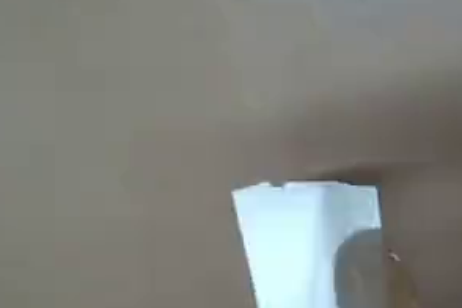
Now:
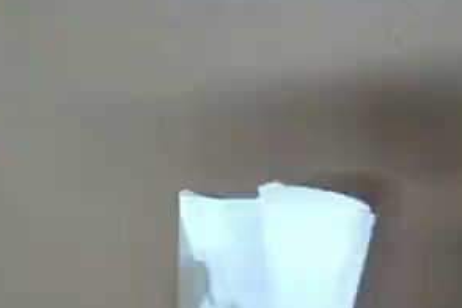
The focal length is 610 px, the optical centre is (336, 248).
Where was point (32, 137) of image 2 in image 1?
[197, 148]
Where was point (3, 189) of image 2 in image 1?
[173, 195]
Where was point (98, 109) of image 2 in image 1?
[253, 117]
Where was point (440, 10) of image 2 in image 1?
out of view
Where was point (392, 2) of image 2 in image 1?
out of view
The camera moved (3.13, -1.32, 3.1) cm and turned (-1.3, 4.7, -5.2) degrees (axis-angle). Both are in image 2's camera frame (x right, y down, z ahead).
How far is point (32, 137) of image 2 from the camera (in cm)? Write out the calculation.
Same point in image 1: (197, 148)
Lens distortion: small
With the camera's turn undone = (197, 148) rotated by (1.3, -4.7, 5.2) degrees = (153, 117)
Shift in x = 153 − 32 = 121 px
Pixels from centre = 153 − 336 = -183 px
Depth = (focal length × move right − pixels from centre × move ahead) / shift = (610 × 3.13 − (-183) × 3.1) / 121 = (1909.3 − (-567.3)) / 121 = 2476.6 / 121 = 20.5 cm
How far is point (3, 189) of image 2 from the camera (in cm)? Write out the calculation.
Same point in image 1: (173, 195)
Lens distortion: small
With the camera's turn undone = (173, 195) rotated by (1.3, -4.7, 5.2) degrees = (124, 162)
Shift in x = 124 − 3 = 121 px
Pixels from centre = 124 − 336 = -212 px
Depth = (focal length × move right − pixels from centre × move ahead) / shift = (610 × 3.13 − (-212) × 3.1) / 121 = (1909.3 − (-657.2)) / 121 = 2566.5 / 121 = 21.2 cm
